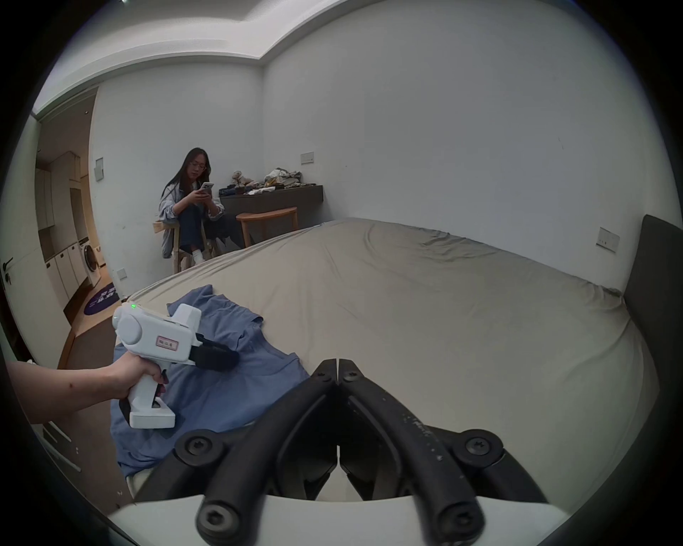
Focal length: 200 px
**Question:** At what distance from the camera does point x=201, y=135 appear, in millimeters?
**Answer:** 1356 mm.

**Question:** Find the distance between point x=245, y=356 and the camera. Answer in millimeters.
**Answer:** 352 mm.

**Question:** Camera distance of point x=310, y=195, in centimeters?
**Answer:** 151.9 cm.

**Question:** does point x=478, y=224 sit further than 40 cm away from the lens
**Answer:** Yes.

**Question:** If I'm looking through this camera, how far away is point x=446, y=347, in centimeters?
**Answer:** 36.3 cm.

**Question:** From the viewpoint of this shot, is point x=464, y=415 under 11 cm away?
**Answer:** No.

